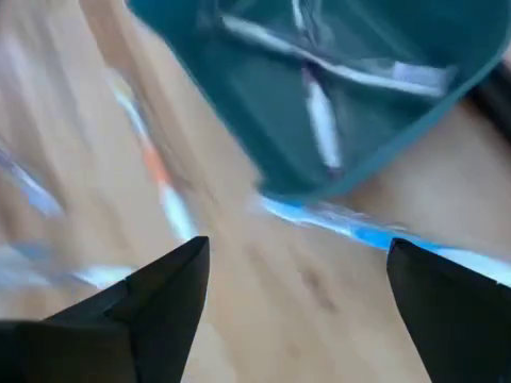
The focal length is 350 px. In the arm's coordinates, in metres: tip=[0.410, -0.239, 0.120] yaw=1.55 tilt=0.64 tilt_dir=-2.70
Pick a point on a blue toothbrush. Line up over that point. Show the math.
Blue toothbrush: at (374, 234)
Where the gripper would land: (344, 258)
Offset right in the picture ~ 0.020 m
Offset up in the picture ~ 0.014 m
Picture right, in the arm's axes = (cos(yaw), sin(yaw)) = (cos(1.55), sin(1.55)) = (0.021, 1.000)
Picture up, in the arm's axes = (-sin(yaw), cos(yaw)) = (-1.000, 0.021)
Move = offset right * picture right + offset up * picture up = 0.020 * (0.021, 1.000) + 0.014 * (-1.000, 0.021) = (-0.014, 0.020) m
Goal = tip + move = (0.410, -0.239) + (-0.014, 0.020) = (0.396, -0.219) m
Length of the move = sqrt((-0.014)**2 + 0.020**2) = 0.024 m
Lined up before moving (within 0.02 m)? 0.024 >= 0.02, so no
